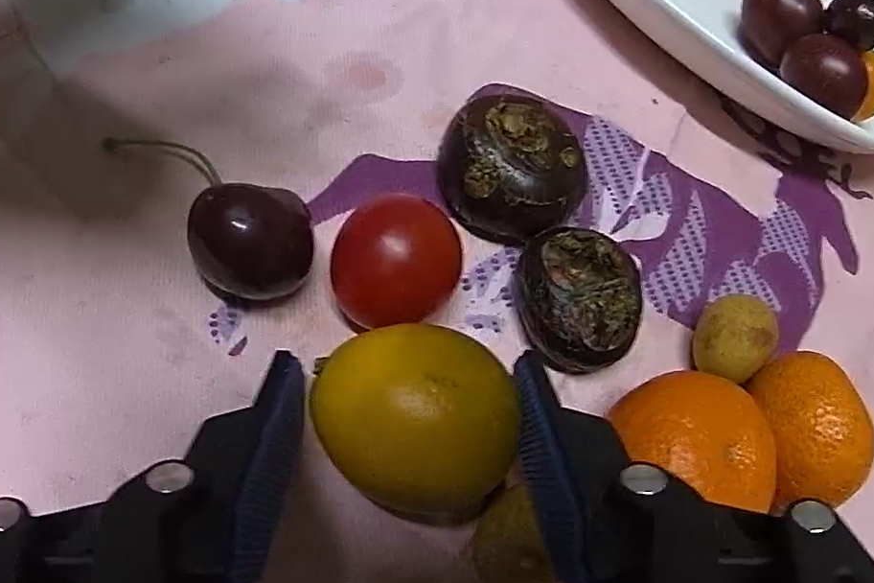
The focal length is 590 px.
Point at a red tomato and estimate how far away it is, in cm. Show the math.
Pixel: (397, 258)
Opposite edges: (330, 269), (462, 249)
Span in pixels = sqrt((462 - 330)**2 + (269 - 249)**2) = 134 px
Actual span ~ 2.9 cm
Depth = focal length * actual span / span in pixels = 590 * 2.9 / 134 = 12.8 cm
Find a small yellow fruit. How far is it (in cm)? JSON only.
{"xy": [735, 338], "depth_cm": 13.4}
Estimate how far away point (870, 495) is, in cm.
13.2
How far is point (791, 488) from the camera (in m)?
0.109
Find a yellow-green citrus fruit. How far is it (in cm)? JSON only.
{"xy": [416, 416], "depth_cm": 10.1}
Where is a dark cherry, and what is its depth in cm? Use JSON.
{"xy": [249, 241], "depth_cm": 11.9}
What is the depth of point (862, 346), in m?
0.162
